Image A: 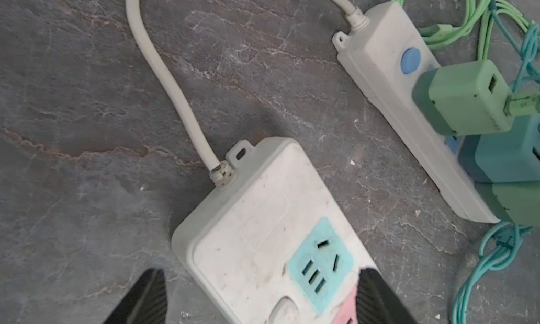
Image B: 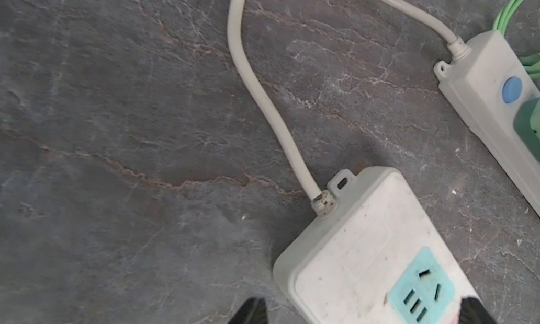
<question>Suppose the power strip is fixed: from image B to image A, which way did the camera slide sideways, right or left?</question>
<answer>right</answer>
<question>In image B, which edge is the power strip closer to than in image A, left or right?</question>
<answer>right</answer>
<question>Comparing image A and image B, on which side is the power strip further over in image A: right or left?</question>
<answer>left</answer>
